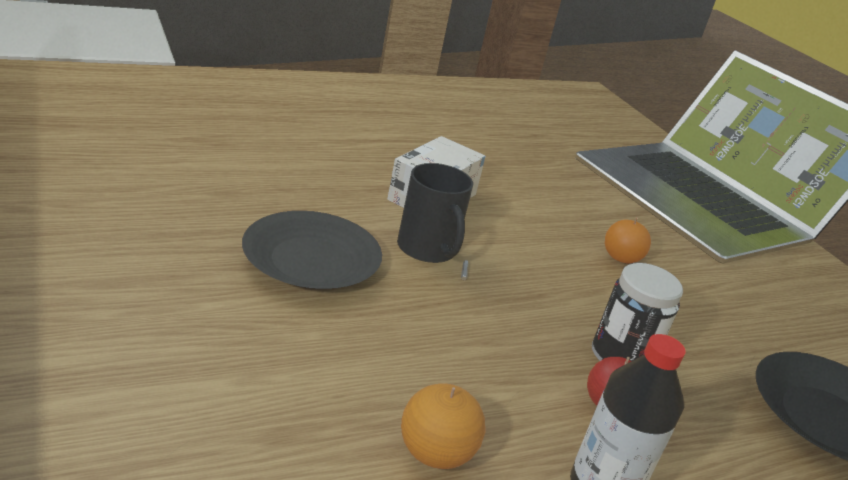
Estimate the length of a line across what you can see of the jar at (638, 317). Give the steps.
True size ≈ 7.1 cm
Edges: (606, 305), (669, 329)
Size in the image = √((669 − 606)² + (329 − 305)²) = 67 px
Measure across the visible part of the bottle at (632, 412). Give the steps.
True size ≈ 6.4 cm
Edges: (600, 399), (673, 430)
Size in the image = √((673 − 600)² + (430 − 399)²) = 79 px
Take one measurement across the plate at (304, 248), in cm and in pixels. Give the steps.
True size ≈ 16.4 cm
Edges: (242, 243), (381, 255)
Size in the image = √((381 − 242)² + (255 − 243)²) = 140 px
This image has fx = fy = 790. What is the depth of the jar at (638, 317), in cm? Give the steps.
Depth = focal length × true size / size in the image = 790 × 7.1 / 67 = 83.7 cm
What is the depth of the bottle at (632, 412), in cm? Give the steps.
Depth = focal length × true size / size in the image = 790 × 6.4 / 79 = 64.0 cm
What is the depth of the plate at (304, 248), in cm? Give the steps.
Depth = focal length × true size / size in the image = 790 × 16.4 / 140 = 92.5 cm
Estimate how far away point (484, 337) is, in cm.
88.9
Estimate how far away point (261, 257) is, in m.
0.919
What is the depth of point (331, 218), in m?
1.005
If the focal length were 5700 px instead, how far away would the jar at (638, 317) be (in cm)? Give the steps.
Depth = focal length × true size / size in the image = 5700 × 7.1 / 67 = 604.0 cm
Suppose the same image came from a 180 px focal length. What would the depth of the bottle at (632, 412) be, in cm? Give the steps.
Depth = focal length × true size / size in the image = 180 × 6.4 / 79 = 14.6 cm
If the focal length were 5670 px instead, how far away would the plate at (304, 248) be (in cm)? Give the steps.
Depth = focal length × true size / size in the image = 5670 × 16.4 / 140 = 664.2 cm
